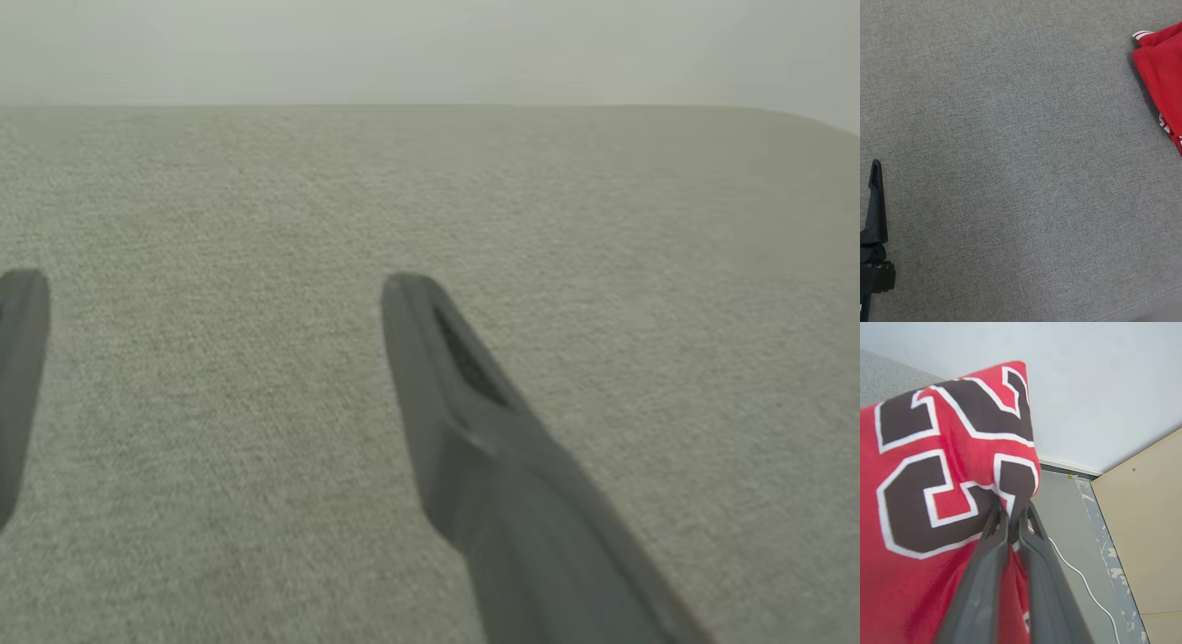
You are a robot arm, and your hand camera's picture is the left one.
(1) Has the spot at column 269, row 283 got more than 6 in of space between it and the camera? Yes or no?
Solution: yes
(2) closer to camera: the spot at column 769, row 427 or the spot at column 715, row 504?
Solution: the spot at column 715, row 504
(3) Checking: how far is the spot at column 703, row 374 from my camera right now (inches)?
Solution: approximately 10.3 in
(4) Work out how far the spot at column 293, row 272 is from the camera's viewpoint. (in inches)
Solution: approximately 9.2 in
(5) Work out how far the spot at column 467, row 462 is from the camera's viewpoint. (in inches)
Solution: approximately 3.3 in
